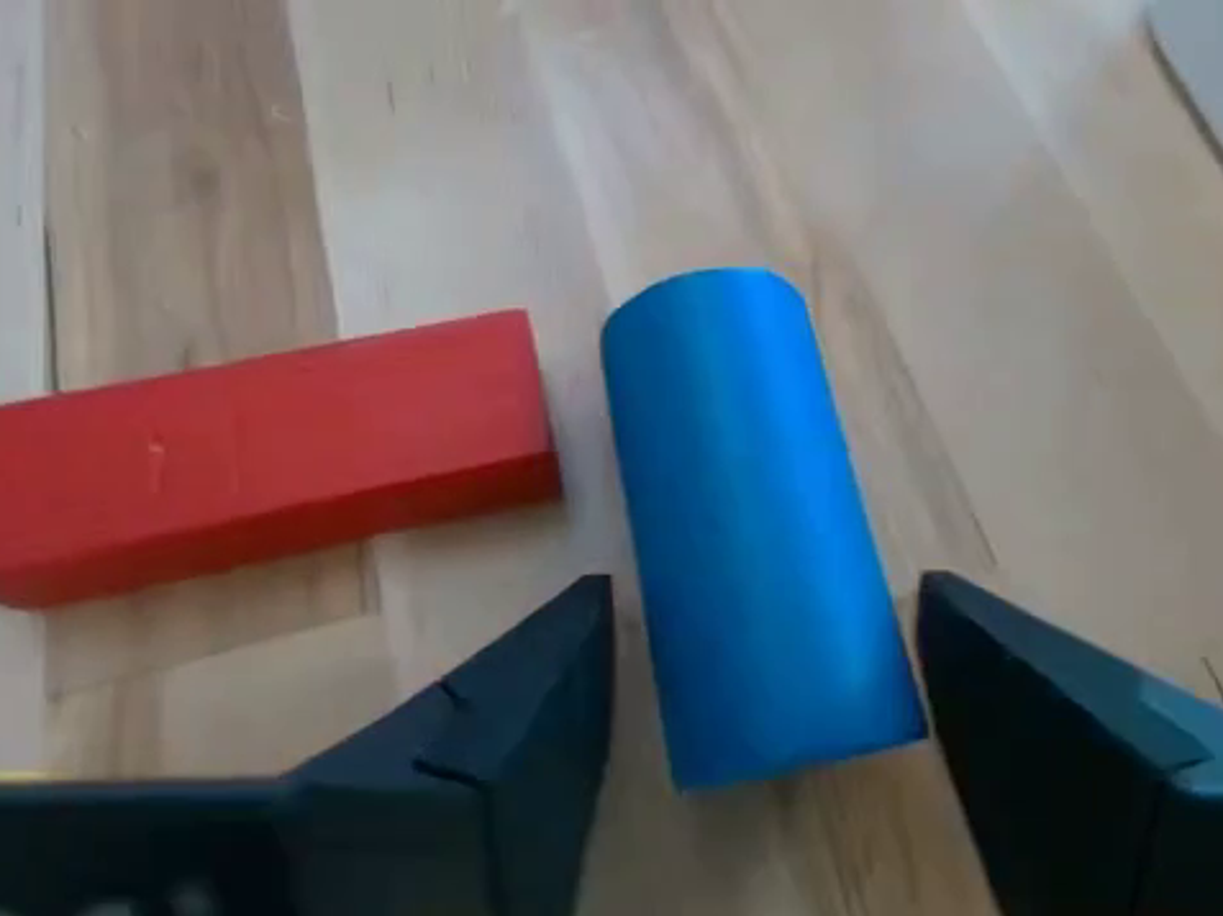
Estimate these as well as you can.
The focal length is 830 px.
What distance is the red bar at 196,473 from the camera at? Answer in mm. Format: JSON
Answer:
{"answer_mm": 110}
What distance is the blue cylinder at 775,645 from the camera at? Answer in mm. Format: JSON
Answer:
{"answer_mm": 94}
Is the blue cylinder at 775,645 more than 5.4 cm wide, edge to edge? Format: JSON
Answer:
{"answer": false}
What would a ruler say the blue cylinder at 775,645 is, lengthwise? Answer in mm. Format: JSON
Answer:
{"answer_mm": 62}
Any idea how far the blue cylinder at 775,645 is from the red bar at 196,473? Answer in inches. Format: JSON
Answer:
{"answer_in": 3.1}
